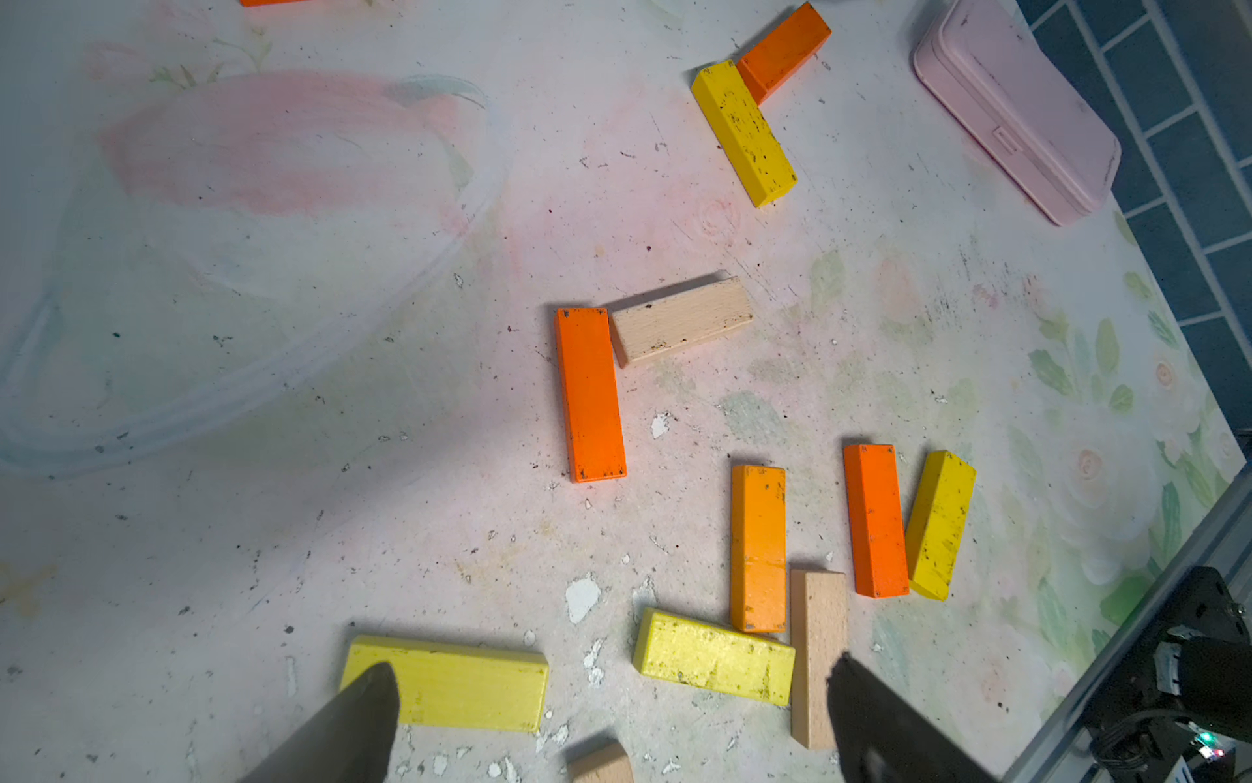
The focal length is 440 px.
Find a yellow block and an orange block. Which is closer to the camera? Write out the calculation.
Yellow block: at (732, 112), depth: about 28.5 cm
Orange block: at (584, 349), depth: about 23.7 cm
Depths: 23.7 < 28.5
Closer to the camera: orange block
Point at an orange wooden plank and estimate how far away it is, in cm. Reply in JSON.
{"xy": [776, 58], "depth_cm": 30.1}
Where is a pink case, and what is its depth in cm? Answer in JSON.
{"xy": [980, 63], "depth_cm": 33.8}
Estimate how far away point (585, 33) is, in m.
0.279
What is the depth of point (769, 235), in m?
0.297
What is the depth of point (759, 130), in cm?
28.8
